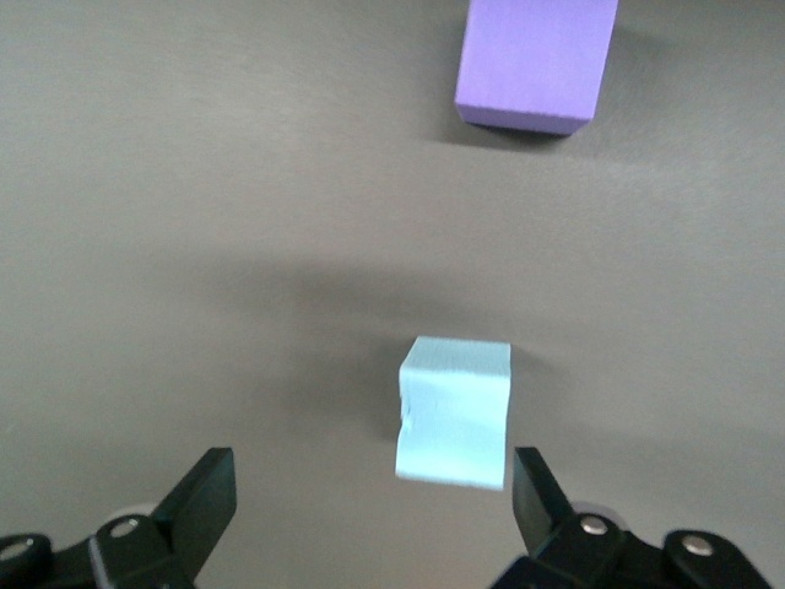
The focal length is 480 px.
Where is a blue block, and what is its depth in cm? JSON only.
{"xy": [455, 414], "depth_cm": 24.4}
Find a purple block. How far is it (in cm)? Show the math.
Location: (536, 58)
Endpoints: (461, 52), (603, 70)
Apparent size = √((603 - 461)² + (70 - 52)²) = 143 px
Physical size ≈ 6.1 cm
Distance from the camera = focal length × physical size / apparent size = 480 × 6.1 / 143 = 20.5 cm
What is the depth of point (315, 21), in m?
0.276
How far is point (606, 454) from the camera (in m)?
0.293
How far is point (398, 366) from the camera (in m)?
0.309
